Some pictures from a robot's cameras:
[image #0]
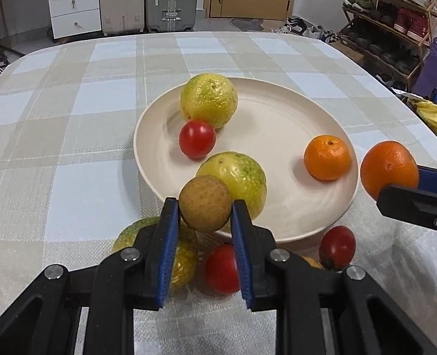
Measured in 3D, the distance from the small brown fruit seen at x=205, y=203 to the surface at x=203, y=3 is 127.1 inches.
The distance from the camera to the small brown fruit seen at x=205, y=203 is 4.9 inches.
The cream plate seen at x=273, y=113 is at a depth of 12.8 inches.
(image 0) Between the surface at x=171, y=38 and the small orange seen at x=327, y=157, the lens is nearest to the small orange seen at x=327, y=157.
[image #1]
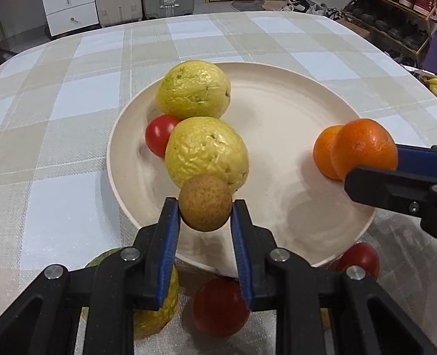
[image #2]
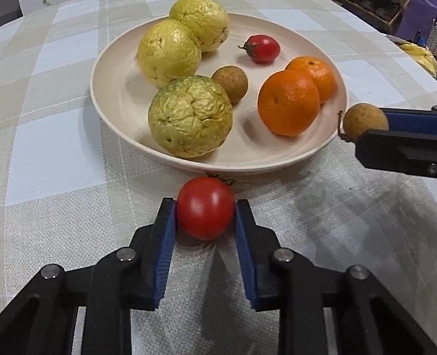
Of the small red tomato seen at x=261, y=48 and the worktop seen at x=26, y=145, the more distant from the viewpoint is the small red tomato.
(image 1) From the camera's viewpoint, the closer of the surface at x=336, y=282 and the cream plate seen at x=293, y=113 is the surface at x=336, y=282.
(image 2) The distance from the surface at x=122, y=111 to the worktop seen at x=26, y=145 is 4.0 inches.
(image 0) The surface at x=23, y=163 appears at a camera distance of 9.1 inches.
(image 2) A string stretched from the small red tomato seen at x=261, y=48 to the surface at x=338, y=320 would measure 10.1 inches.
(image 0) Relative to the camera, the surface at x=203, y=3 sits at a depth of 100.9 inches.
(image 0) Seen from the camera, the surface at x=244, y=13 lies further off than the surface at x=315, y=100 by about 95.4 inches.
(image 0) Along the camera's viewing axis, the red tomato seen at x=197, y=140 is 9.6 inches out.
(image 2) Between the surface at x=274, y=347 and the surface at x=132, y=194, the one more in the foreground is the surface at x=274, y=347.
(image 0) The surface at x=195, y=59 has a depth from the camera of 16.8 inches.
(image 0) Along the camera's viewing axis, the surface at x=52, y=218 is 7.9 inches out.
